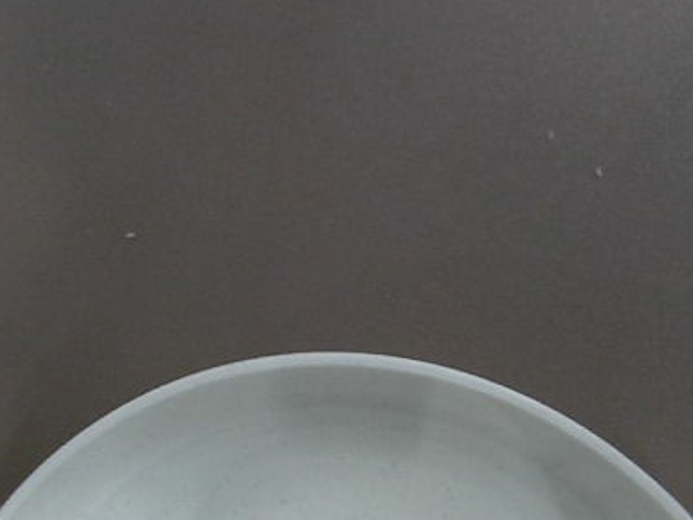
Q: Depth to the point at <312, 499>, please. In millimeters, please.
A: 210
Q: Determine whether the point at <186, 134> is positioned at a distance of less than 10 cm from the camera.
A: Nope
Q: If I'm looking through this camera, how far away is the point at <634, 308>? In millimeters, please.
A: 210
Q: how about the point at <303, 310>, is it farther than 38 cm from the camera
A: Nope
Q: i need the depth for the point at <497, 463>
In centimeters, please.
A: 20.4
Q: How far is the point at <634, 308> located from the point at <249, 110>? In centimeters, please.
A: 11.3
